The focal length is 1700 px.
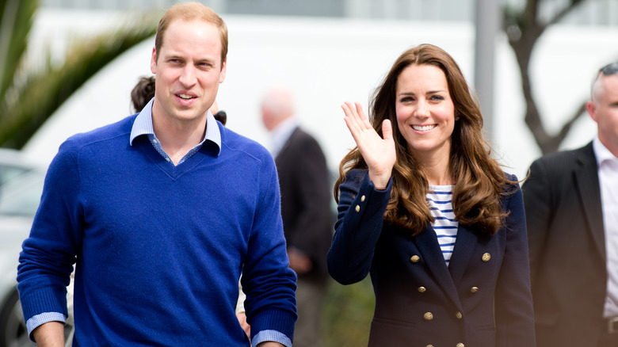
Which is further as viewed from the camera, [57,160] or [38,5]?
[38,5]

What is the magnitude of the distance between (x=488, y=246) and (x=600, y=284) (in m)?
1.59

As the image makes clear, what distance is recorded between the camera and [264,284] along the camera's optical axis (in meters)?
6.18

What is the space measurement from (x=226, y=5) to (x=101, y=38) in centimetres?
639

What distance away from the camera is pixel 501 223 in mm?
6574

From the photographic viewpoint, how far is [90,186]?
5742 millimetres

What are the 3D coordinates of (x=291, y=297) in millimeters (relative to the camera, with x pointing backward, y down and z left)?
(-6254, 456, 63)

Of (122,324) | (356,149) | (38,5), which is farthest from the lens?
(38,5)

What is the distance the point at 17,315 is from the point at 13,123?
7.63m

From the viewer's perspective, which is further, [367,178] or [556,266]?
[556,266]

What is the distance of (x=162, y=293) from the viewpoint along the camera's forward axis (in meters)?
5.69

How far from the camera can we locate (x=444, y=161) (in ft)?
22.6

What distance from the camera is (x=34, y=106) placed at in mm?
21344

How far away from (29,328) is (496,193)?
1.97 metres

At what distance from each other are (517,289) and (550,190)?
1833 mm

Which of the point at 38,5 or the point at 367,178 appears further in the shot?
the point at 38,5

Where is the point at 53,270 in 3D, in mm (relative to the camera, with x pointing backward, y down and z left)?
(-5934, 339, 891)

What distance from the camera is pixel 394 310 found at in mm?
6352

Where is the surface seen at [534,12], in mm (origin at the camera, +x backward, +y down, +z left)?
(-20500, -1943, -2717)

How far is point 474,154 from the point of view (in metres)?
6.89

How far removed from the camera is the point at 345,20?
2680 cm

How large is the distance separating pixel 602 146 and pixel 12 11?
13309 mm

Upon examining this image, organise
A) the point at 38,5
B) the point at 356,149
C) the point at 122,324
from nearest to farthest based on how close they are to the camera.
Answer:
1. the point at 122,324
2. the point at 356,149
3. the point at 38,5
